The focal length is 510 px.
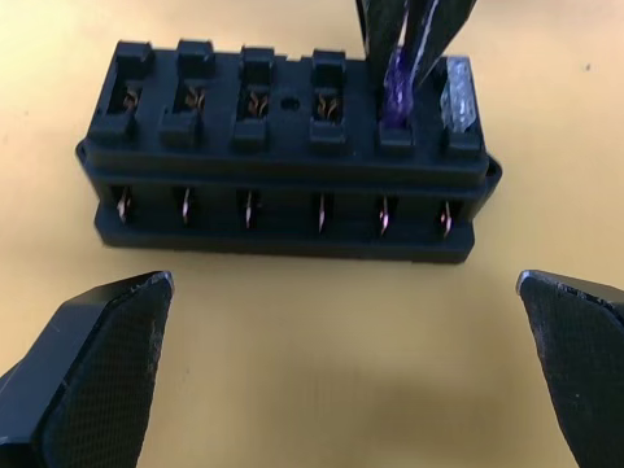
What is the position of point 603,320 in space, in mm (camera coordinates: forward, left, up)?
(76, -43, -13)

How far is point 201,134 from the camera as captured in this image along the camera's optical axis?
0.370 feet

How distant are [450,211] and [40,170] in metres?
0.110

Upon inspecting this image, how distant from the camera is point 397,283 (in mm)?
123

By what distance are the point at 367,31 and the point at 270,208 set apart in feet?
0.144

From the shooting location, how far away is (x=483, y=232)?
0.429ft

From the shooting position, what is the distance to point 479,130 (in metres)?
0.111

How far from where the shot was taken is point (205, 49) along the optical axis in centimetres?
12.0

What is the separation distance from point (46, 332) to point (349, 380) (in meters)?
0.064

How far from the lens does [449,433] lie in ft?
0.338

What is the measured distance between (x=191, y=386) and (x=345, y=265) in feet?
0.152

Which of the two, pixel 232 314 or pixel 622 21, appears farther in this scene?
pixel 622 21

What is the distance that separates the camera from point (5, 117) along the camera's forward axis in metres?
0.148

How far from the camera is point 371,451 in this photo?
0.335 ft

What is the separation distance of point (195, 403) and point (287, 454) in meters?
0.022

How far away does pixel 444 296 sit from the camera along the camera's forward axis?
0.398 ft

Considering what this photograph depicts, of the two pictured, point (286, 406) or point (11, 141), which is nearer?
point (286, 406)

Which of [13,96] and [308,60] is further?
[13,96]

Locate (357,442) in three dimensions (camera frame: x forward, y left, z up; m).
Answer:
(0.103, -0.009, -0.043)

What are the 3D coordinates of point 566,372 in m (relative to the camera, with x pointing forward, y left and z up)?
(0.086, -0.043, -0.024)

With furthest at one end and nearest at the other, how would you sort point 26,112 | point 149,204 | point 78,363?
1. point 26,112
2. point 149,204
3. point 78,363

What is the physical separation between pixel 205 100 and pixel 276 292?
0.158ft

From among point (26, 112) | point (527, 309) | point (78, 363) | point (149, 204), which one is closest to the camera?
point (78, 363)
